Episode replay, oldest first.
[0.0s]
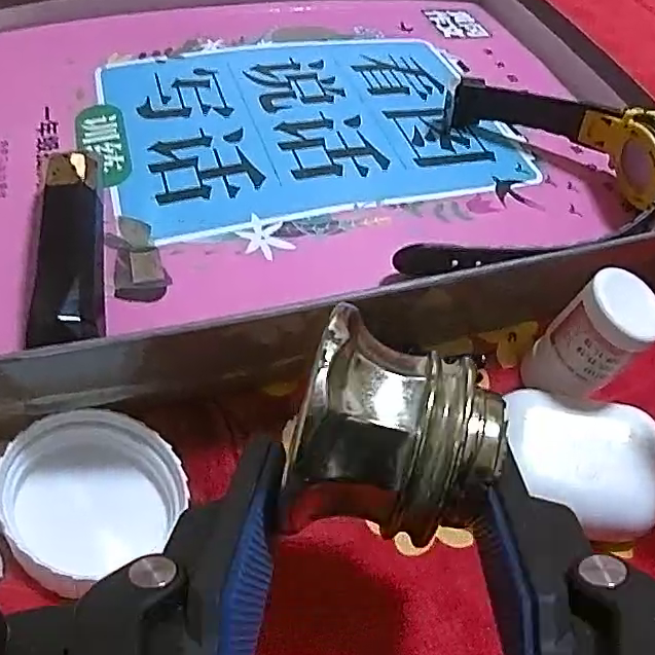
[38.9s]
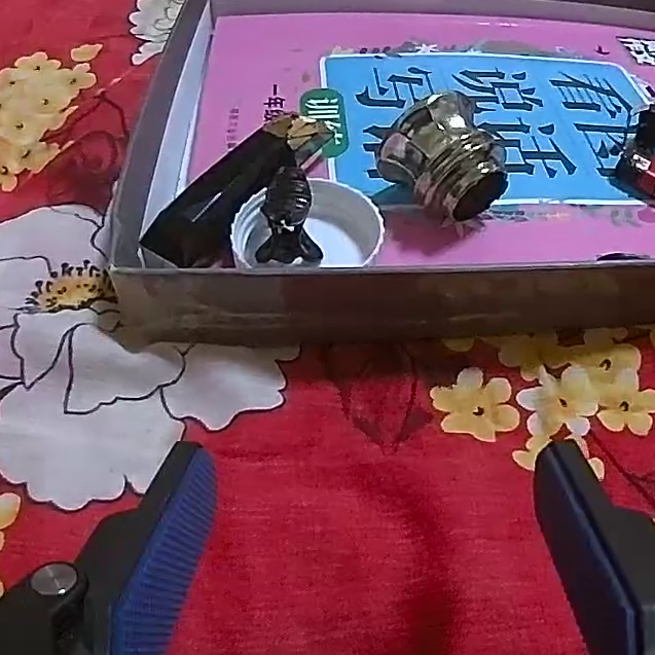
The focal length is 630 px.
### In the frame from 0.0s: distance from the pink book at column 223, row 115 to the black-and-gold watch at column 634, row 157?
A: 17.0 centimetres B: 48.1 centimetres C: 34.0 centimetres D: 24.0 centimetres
A

